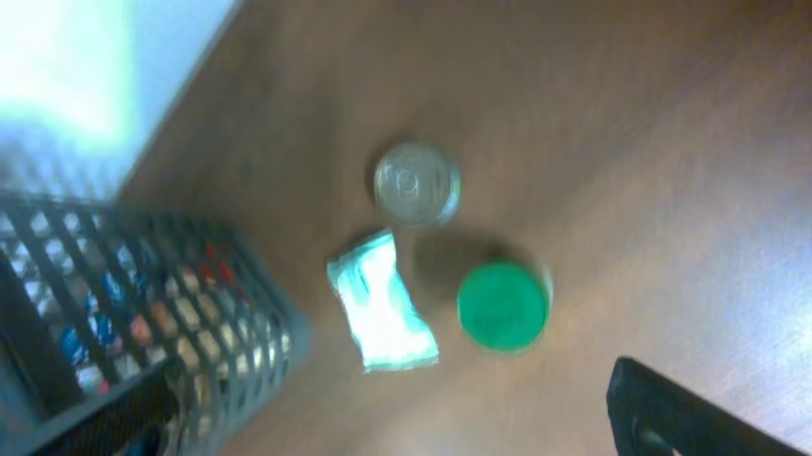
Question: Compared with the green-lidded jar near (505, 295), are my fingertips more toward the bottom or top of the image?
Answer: bottom

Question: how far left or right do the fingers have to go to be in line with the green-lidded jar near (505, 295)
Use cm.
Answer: 7.4 cm right

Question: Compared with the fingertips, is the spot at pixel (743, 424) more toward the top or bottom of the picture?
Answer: bottom

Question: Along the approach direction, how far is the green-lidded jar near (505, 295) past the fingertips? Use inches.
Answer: roughly 7.1 in

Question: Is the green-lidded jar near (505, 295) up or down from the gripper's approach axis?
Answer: down

